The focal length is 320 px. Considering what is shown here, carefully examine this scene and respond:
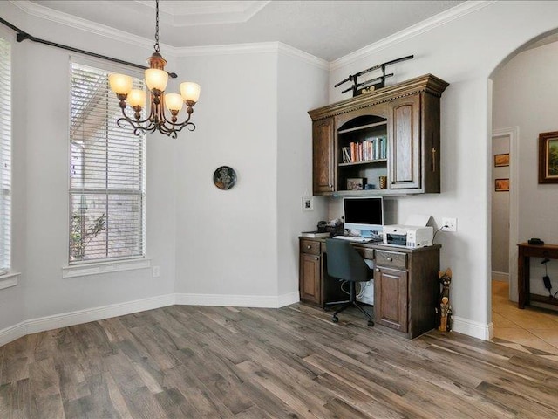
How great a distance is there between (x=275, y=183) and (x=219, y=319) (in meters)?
1.65

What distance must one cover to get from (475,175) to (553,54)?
2.22 m

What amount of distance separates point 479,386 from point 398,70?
123 inches

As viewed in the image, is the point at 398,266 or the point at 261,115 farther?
the point at 261,115

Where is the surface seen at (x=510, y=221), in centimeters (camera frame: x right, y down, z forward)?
(300, 15, 416)

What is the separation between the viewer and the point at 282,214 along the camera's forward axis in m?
3.91

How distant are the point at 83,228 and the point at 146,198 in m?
0.72

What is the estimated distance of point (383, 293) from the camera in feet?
10.3

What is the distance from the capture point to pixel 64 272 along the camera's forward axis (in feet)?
10.7

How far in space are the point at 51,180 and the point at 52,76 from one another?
103 cm

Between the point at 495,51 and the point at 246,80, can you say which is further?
the point at 246,80

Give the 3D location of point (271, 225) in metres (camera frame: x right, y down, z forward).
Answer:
(-0.09, 0.19, 3.86)

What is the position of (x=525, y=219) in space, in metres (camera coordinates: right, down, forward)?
(3.09, 0.13, 4.03)

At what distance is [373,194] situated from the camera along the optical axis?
3588mm

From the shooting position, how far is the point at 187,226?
394cm

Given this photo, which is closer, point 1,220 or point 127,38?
point 1,220

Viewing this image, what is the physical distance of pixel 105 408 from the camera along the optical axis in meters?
1.97

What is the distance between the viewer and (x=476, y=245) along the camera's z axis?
2.99 meters

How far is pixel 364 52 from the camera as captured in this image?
3930 mm

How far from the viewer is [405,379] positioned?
228 centimetres

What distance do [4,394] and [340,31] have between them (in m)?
4.27
